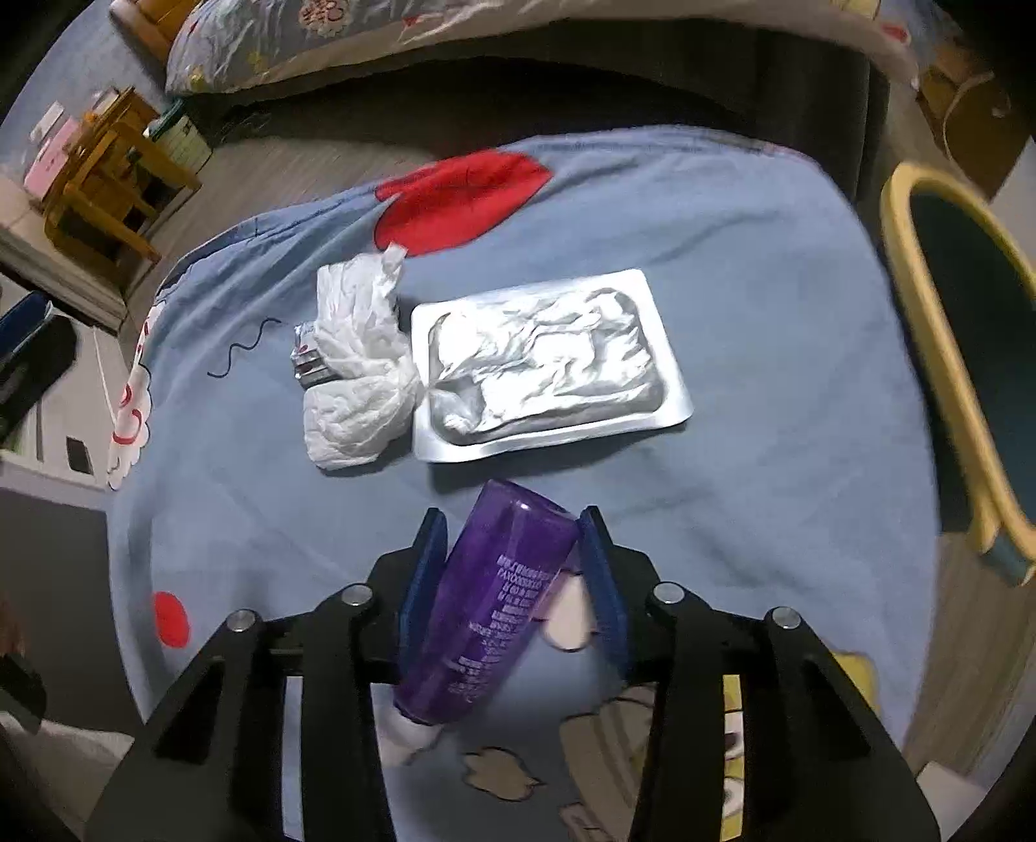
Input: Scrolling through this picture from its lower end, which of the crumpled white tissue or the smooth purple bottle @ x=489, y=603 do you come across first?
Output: the smooth purple bottle
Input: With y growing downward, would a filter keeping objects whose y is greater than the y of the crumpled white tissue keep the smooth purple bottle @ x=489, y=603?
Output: yes
